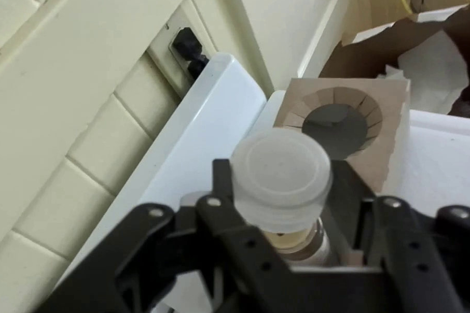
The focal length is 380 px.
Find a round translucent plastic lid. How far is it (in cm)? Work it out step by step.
Location: (280, 161)
Edge pixels: (276, 128), (287, 232)
Size in pixels = sqrt((287 - 276)^2 + (232 - 128)^2) = 105 px
Actual size: about 4.7 cm
Depth = focal length * actual size / size in pixels = 380 * 4.7 / 105 = 17.0 cm
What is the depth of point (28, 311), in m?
0.37
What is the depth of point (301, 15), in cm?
106.3
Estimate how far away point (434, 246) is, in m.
0.10
